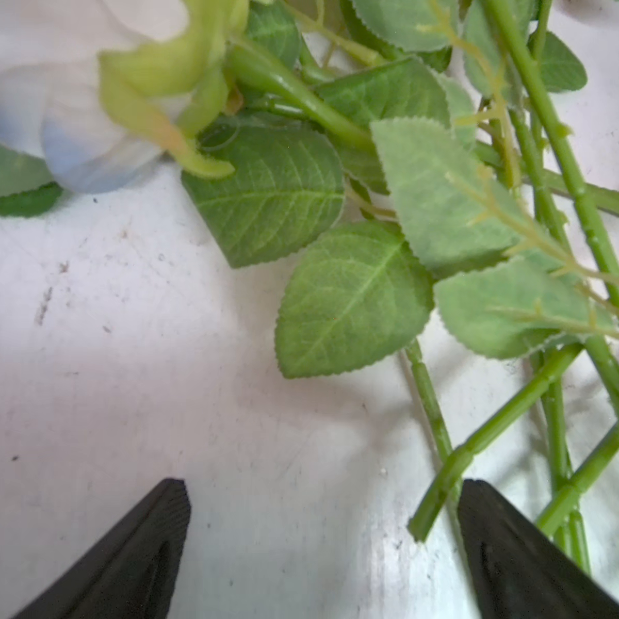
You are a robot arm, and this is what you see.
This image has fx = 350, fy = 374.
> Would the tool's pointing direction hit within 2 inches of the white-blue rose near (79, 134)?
No.
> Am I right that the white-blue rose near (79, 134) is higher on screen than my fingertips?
Yes.
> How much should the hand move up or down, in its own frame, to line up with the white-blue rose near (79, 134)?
Up 3.4 inches.
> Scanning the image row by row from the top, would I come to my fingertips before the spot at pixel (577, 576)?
Yes.
